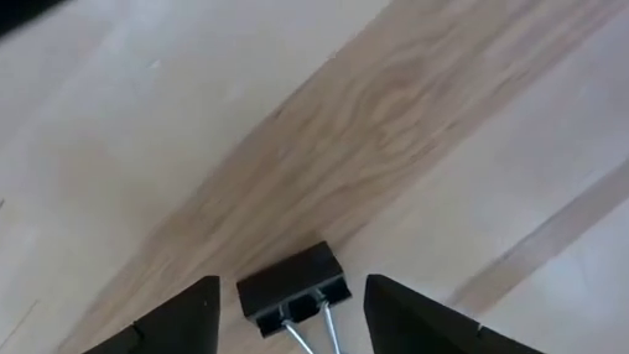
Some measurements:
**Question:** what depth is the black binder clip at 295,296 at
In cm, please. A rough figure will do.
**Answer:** ~12 cm

